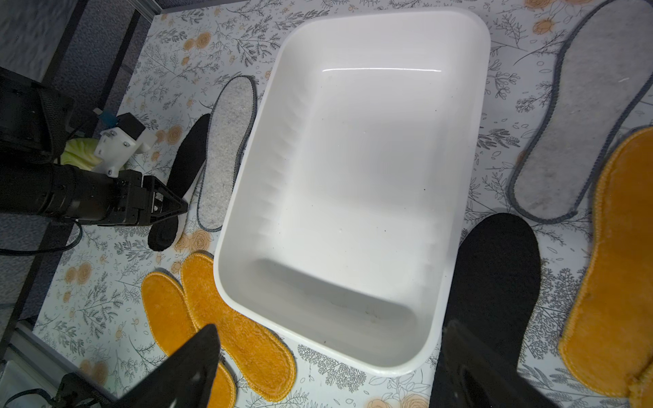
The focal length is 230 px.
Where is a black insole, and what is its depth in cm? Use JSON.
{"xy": [495, 285], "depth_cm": 23.6}
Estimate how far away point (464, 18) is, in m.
0.238
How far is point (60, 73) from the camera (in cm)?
47.9
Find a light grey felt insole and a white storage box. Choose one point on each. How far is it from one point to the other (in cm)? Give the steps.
Light grey felt insole: at (234, 109), depth ≈ 41.1 cm
White storage box: at (338, 240), depth ≈ 29.7 cm
Offset in the image plane ≈ 27.3 cm
Depth offset = 41.1 - 29.7 = 11.4 cm
Distance = √(offset in the image plane² + depth offset²) = √(27.3² + 11.4²) = 29.6 cm
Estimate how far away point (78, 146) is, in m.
0.406
